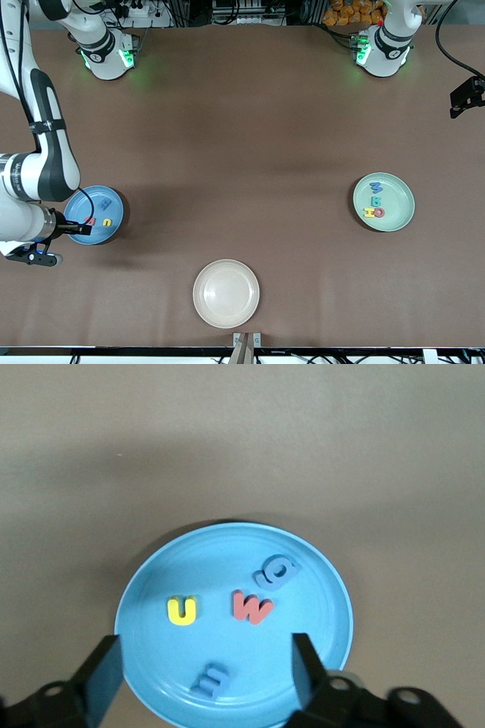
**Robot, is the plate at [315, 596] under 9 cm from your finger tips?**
no

